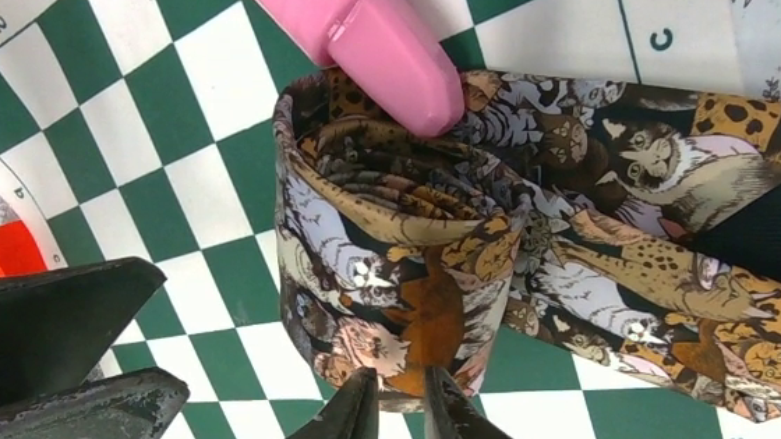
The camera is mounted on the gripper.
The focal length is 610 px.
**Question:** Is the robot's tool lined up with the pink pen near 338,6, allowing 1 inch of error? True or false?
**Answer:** False.

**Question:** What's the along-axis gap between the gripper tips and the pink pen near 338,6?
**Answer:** Around 67 millimeters to go.

